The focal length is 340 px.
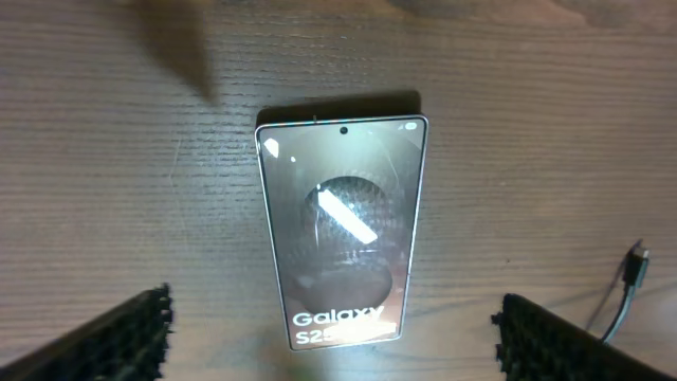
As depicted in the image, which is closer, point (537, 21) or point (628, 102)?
point (537, 21)

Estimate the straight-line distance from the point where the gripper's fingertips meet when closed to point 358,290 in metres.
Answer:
0.115

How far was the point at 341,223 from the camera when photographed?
7.01 inches

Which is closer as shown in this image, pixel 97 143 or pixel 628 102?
pixel 97 143

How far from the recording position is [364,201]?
0.568 ft

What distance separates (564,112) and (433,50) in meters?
0.083

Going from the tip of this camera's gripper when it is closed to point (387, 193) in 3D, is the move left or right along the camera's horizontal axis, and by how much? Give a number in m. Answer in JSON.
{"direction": "right", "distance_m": 0.024}

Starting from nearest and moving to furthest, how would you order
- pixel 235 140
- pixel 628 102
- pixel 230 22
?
pixel 230 22 → pixel 235 140 → pixel 628 102

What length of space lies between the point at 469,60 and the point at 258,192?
0.379ft

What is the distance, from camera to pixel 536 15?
14.7 centimetres

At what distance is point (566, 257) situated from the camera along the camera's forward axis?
0.240 metres

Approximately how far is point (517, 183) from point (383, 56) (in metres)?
0.111

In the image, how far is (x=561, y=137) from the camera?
0.604 ft

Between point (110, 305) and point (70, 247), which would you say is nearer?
point (70, 247)

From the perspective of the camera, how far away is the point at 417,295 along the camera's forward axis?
0.234 meters

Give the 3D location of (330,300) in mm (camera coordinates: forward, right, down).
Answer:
(208, -6, 66)

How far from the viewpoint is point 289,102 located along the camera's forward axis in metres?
0.149

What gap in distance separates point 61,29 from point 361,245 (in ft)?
0.510

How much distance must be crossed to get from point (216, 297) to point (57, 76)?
0.134 m

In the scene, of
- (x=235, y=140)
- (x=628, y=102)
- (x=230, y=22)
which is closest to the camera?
(x=230, y=22)

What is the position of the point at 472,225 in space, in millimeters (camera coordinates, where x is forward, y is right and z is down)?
(208, 80, 21)

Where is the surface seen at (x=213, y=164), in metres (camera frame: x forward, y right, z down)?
(0.158, -0.059, -0.012)

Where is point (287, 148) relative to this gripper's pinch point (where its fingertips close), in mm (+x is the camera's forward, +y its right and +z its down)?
(57, -23, -52)

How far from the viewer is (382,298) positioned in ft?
0.703

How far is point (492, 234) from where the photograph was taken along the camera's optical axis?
215 mm

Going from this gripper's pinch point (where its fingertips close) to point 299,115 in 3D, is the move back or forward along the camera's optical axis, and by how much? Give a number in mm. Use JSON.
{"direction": "forward", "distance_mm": 58}
